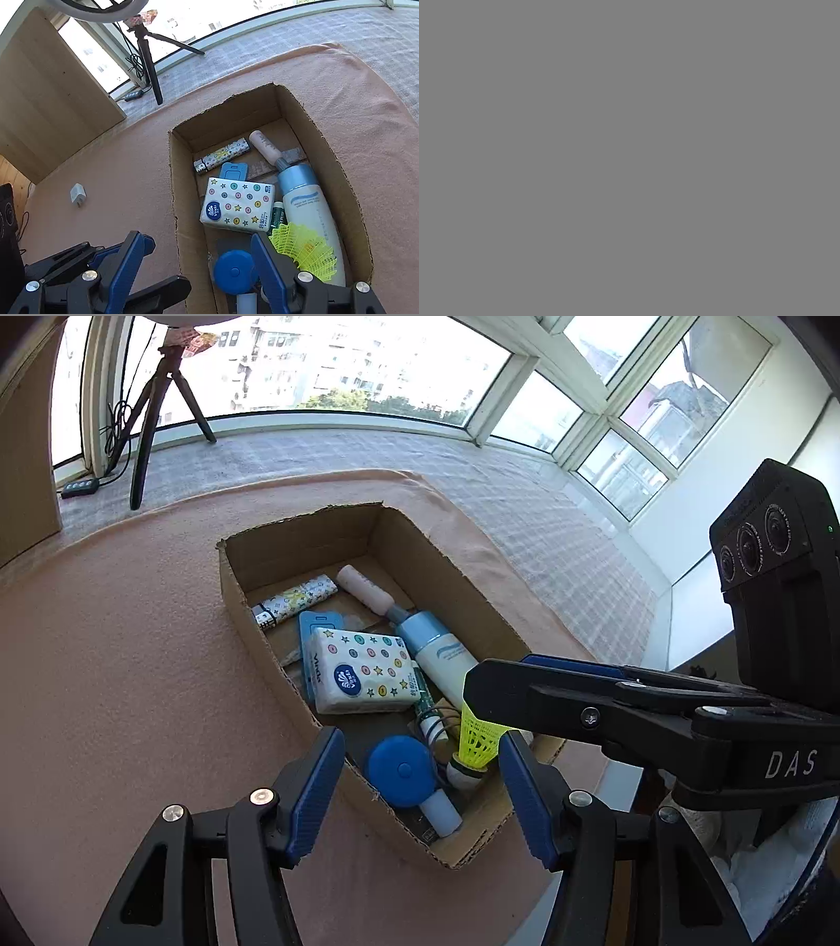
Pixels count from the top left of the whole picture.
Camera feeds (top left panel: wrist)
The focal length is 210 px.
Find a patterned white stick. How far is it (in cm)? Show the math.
Pixel: (223, 157)
Edges: (195, 169), (248, 143)
Span in pixels = √((248 − 195)² + (169 − 143)²) = 59 px
Actual span ≈ 8.2 cm
Depth = focal length × actual span ÷ span in pixels = 210 × 8.2 ÷ 59 = 29.2 cm
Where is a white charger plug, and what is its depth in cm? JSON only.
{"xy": [78, 195], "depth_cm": 41.9}
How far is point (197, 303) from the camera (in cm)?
18.1
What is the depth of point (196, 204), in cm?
27.1
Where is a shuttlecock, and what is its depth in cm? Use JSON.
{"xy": [307, 250], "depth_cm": 16.3}
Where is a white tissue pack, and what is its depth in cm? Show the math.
Pixel: (238, 204)
Edges: (203, 201), (271, 209)
Span in pixels = √((271 − 203)² + (209 − 201)²) = 68 px
Actual span ≈ 7.4 cm
Depth = focal length × actual span ÷ span in pixels = 210 × 7.4 ÷ 68 = 22.9 cm
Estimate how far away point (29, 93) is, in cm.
40.7
